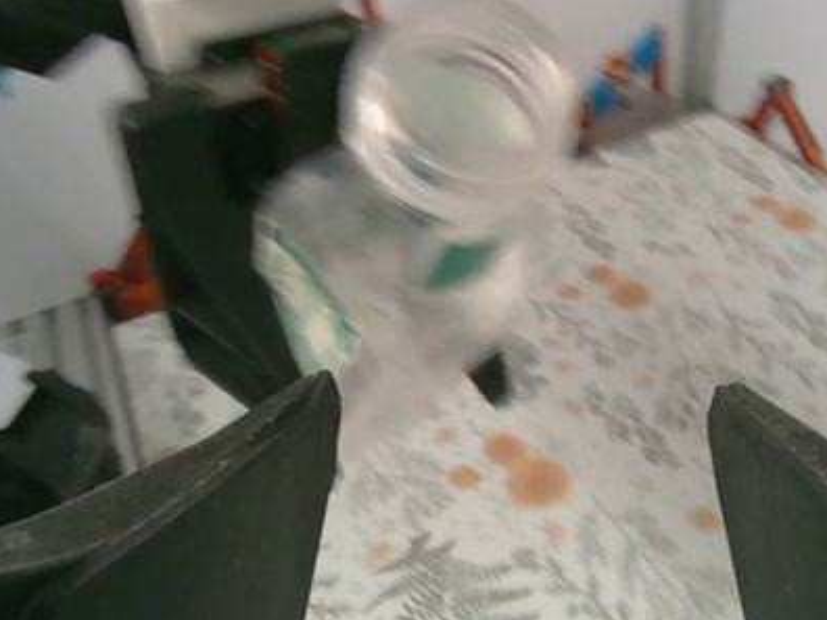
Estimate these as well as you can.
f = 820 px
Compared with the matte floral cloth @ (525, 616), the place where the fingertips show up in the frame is higher.
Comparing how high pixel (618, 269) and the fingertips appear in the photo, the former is higher.
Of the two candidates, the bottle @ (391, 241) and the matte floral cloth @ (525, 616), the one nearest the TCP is the bottle.
